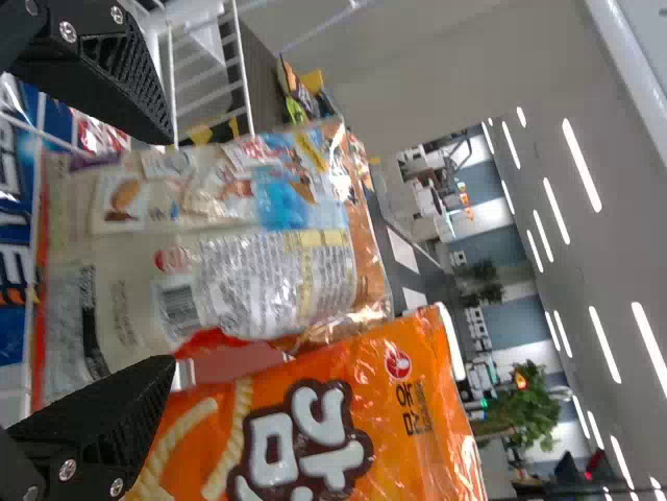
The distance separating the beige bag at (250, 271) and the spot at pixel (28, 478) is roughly 14.0 centimeters.
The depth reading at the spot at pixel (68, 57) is 11.3 centimeters.
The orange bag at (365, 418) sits 20.1 centimeters from the camera.
